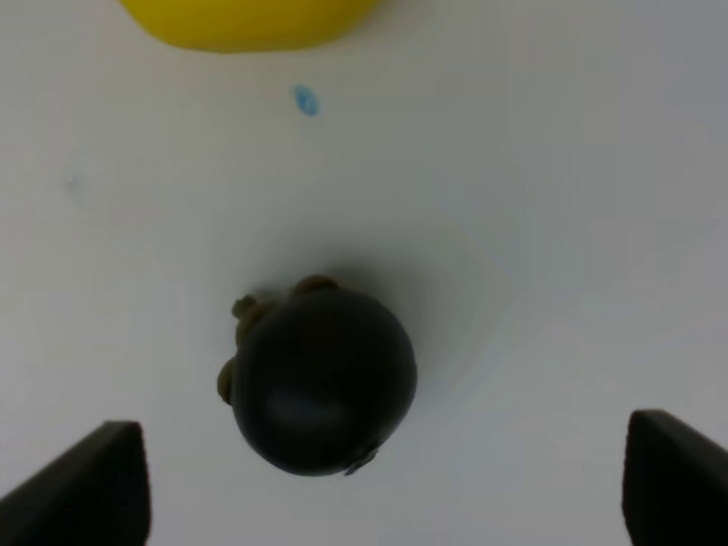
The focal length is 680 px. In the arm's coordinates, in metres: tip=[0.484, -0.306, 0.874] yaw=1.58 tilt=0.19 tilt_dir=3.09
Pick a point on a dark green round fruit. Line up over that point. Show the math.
Dark green round fruit: at (324, 381)
Going straight down, the gripper lands at: (373, 303)
Gap right in the image ≈ -0.016 m
Gap up in the image ≈ -0.020 m
Image right, in the arm's axes = (cos(yaw), sin(yaw)) = (cos(1.58), sin(1.58)) = (-0.009, 1.000)
Image up, in the arm's axes = (-sin(yaw), cos(yaw)) = (-1.000, -0.009)
Move = gap right * image right + gap up * image up = -0.016 * (-0.009, 1.000) + (-0.020) * (-1.000, -0.009) = (0.020, -0.016) m
Goal = tip + move = (0.484, -0.306) + (0.020, -0.016) = (0.504, -0.322) m
Length of the move = sqrt(0.020^2 + (-0.016)^2) = 0.026 m
Lined up before the move (within 0.02 m)? 0.026 >= 0.02, so no
